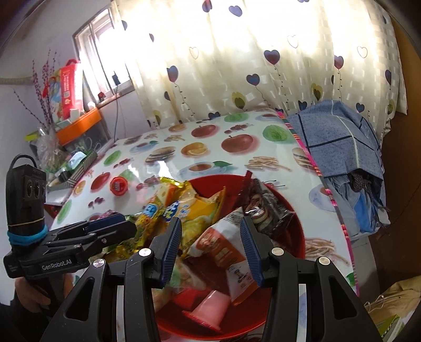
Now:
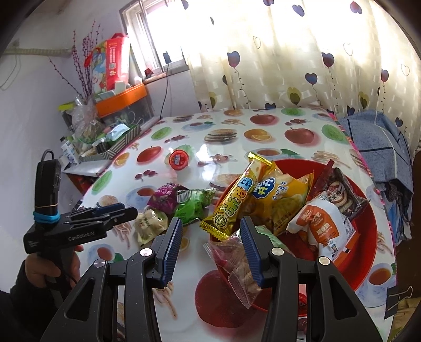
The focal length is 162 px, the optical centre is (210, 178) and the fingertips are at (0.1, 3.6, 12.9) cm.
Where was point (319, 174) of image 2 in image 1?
[239, 187]
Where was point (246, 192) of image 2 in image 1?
[151, 219]
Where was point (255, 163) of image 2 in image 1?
[162, 187]
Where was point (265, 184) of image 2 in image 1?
[171, 208]
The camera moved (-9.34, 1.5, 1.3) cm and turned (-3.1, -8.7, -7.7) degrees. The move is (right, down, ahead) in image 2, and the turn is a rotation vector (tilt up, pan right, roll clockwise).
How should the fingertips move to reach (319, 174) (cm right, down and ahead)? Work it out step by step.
Same point in image 1: (239, 187)
Lens distortion: too large to triangulate
Estimated depth ≈ 21.2 cm
Right of the camera ≈ 17.2 cm
Down from the camera ≈ -0.7 cm
Offset = (right, down, depth) - fingertips = (17.2, -0.7, 21.2) - (0.1, 3.6, 12.9) = (17.1, -4.3, 8.3) cm
Between the fingers? no
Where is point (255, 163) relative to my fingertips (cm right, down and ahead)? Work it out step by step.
Same point in image 1: (162, 187)
Lens distortion: small
With the camera's turn undone = (162, 187) rotated by (3.1, 8.7, 7.7) degrees = (188, 173)
Disparity in x = 188 - 255 = -67 px
Pixels from centre = 188 - 210 = -22 px
Depth = (focal length × move right - pixels from centre × move ahead) / disparity = (162 × (-9.34) - (-22) × 1.3) / (-67) = (-1513.08 - (-28.6)) / (-67) = -1484.48 / (-67) = 22.2 cm
Right of the camera ≈ 6.3 cm
Down from the camera ≈ -2.2 cm
Offset = (right, down, depth) - fingertips = (6.3, -2.2, 22.2) - (0.1, 3.6, 12.9) = (6.2, -5.8, 9.3) cm
Between the fingers? no
